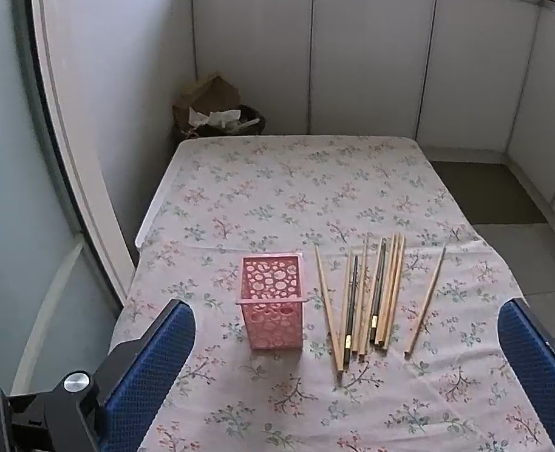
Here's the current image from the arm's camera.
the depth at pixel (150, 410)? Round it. Approximately 4 in.
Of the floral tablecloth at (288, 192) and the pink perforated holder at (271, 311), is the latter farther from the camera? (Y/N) N.
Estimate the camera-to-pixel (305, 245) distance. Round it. Approximately 24 in.
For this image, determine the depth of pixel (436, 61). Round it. Approximately 43 in.
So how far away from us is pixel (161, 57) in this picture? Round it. Approximately 36 in.
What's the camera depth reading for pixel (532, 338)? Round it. Approximately 3 in.
